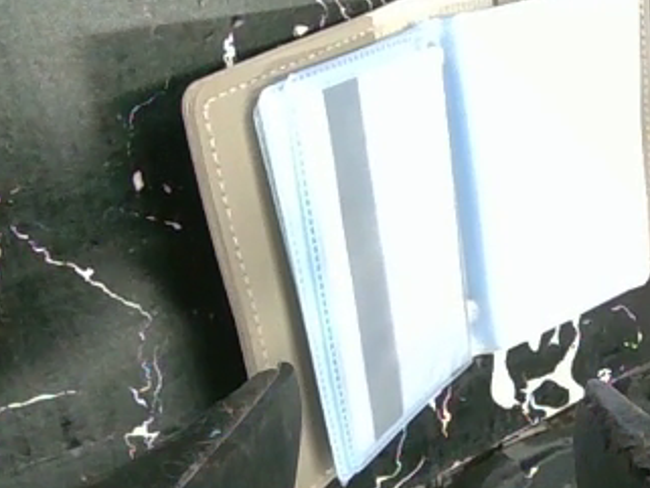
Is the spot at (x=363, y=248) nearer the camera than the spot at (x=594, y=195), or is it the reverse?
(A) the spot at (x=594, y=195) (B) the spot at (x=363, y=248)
B
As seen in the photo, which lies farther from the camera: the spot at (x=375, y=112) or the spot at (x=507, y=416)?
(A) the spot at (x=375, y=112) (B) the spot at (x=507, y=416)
B
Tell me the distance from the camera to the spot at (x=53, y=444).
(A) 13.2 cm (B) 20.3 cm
B
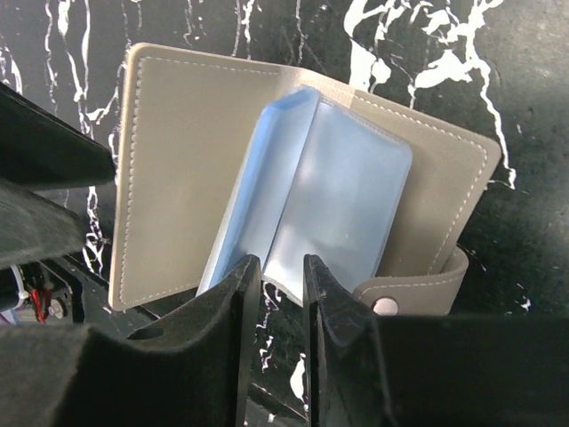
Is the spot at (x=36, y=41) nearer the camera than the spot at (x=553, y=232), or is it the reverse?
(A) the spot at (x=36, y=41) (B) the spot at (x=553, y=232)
B
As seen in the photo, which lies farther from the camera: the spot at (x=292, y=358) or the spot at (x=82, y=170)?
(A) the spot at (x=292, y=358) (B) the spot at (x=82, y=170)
A
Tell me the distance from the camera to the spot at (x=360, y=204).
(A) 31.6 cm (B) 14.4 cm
B
